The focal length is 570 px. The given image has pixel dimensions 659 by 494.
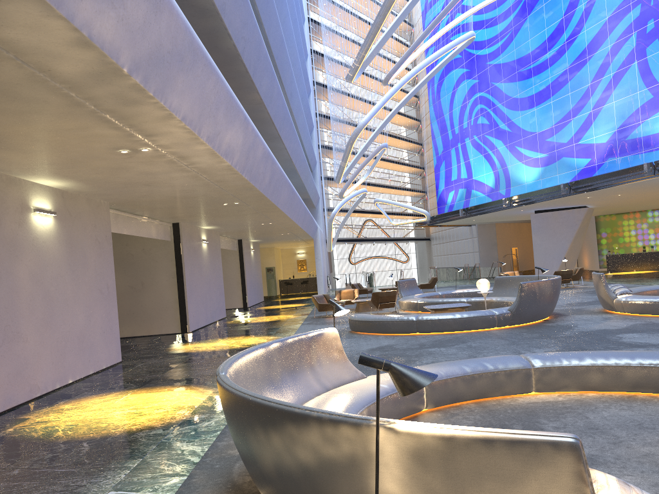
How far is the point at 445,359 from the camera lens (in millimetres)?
9359

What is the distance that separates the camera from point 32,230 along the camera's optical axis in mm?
9146

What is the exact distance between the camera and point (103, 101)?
18.3 ft

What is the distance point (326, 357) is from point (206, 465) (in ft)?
5.57

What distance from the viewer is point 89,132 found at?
6.65 metres

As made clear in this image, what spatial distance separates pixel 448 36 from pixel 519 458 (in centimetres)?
4166

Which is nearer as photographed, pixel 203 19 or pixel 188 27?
pixel 188 27

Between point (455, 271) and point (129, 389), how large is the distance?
4740 cm

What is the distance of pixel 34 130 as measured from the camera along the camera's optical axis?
639 cm

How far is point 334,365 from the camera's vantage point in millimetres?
6149

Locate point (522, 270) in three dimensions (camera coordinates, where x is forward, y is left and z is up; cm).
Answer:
(5055, -1714, -35)

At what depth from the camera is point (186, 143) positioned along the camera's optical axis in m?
7.55

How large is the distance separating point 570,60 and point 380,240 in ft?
88.9

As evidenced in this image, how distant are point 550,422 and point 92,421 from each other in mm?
5313

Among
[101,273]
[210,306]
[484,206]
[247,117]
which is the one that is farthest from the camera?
[484,206]

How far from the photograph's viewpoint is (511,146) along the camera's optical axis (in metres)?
33.5

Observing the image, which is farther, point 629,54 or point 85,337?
point 629,54

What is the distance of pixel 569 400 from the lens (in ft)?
20.4

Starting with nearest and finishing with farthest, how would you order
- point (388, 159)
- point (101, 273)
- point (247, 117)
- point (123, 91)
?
point (123, 91)
point (247, 117)
point (101, 273)
point (388, 159)

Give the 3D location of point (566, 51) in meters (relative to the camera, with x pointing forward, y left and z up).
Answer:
(28.42, -11.82, 10.73)

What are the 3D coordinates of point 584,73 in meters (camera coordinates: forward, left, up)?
(27.35, -12.24, 9.25)

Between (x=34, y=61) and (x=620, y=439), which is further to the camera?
(x=620, y=439)

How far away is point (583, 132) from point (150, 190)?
2348 centimetres
